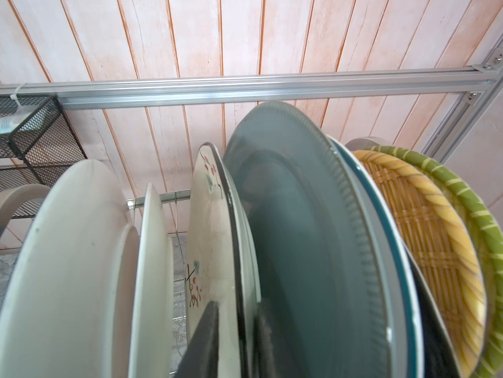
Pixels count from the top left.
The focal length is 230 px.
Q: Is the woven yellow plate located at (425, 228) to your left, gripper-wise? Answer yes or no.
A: no
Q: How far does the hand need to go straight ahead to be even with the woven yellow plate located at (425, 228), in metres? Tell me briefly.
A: Approximately 0.06 m.
